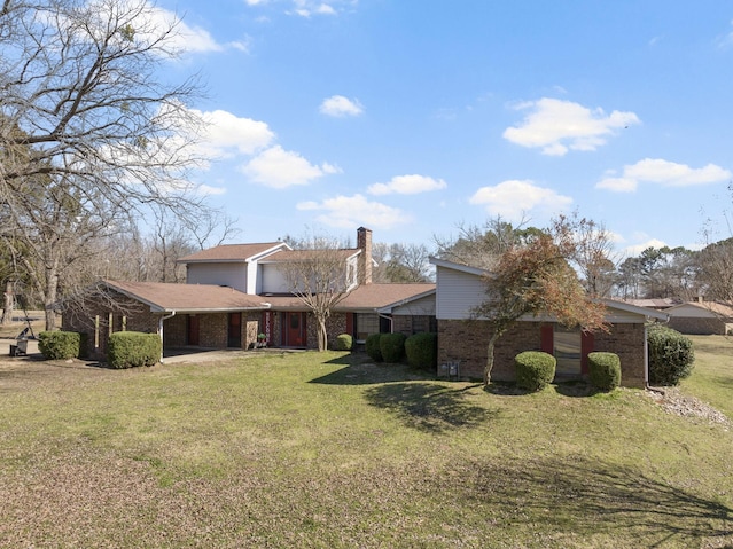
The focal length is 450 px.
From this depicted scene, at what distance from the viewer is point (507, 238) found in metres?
40.4

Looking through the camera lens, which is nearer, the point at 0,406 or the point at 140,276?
the point at 0,406

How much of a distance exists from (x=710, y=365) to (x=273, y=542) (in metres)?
26.4

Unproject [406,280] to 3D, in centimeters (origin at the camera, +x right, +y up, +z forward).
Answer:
(466, -68, 5262)

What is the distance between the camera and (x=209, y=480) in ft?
25.2

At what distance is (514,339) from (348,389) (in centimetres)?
589

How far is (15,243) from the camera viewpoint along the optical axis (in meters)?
13.8

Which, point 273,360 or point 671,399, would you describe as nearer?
point 671,399

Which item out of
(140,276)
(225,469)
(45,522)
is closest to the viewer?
(45,522)

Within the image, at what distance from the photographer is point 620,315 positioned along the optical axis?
14684 millimetres

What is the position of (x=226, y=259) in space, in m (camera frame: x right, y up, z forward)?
(-8.24, 0.87, 26.75)

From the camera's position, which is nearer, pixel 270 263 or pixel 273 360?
pixel 273 360

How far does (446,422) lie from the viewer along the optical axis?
1162cm

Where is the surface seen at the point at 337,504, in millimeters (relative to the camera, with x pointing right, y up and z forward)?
(-442, -3562, 7011)

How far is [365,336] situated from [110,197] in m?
14.3

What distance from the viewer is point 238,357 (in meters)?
21.7

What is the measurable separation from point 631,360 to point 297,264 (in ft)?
53.1

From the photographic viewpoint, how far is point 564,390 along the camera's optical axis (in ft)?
46.5

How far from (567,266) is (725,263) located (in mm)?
3984

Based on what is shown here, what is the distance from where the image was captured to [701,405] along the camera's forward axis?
14.2 metres

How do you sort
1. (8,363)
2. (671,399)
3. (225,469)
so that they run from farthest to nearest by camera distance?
(8,363) > (671,399) > (225,469)

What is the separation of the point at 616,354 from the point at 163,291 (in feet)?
62.0

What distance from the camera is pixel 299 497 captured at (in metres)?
7.18
